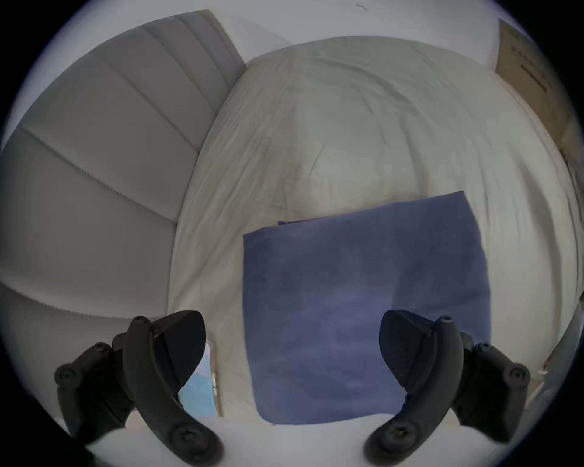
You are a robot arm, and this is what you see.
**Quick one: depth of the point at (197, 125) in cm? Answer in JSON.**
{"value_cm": 30.7}

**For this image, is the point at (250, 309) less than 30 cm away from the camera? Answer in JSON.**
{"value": true}

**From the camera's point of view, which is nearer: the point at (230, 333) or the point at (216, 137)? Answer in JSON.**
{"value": "point at (230, 333)"}

